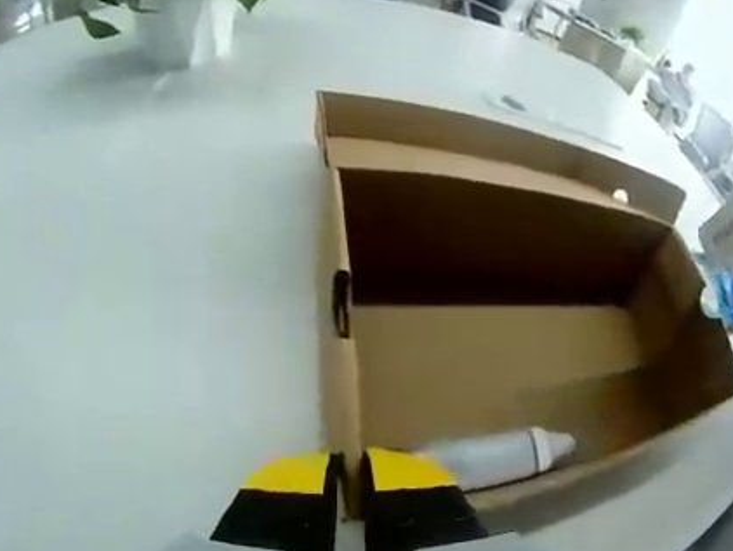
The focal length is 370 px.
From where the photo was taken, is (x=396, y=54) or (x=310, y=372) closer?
(x=310, y=372)

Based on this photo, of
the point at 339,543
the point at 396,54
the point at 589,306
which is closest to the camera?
the point at 339,543

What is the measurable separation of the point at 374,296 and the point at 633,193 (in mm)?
279

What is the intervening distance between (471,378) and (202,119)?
34.2cm

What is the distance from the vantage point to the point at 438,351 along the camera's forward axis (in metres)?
0.223

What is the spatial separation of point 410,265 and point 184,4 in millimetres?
405

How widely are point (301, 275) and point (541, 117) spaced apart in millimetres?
467

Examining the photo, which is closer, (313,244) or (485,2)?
(313,244)

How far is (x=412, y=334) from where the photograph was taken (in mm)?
227

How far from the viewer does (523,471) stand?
161 millimetres

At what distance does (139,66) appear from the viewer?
39.1 cm

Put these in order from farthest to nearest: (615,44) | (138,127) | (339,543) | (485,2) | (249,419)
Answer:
(615,44) > (485,2) > (138,127) > (249,419) > (339,543)

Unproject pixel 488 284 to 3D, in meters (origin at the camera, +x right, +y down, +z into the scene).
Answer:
(0.090, 0.006, 0.259)

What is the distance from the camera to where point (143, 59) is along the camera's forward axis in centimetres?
40.5

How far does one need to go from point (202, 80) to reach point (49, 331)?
0.344 metres

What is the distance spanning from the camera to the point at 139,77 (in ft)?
1.224

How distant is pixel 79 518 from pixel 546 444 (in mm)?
268

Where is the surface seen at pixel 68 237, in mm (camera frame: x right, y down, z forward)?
(-236, -33, 219)

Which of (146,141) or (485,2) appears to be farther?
(485,2)

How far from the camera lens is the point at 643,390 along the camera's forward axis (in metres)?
0.233

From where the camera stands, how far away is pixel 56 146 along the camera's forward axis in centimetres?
27.7

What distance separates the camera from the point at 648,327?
256 millimetres

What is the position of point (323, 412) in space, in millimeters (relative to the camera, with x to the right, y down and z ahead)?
(-23, 76, 193)
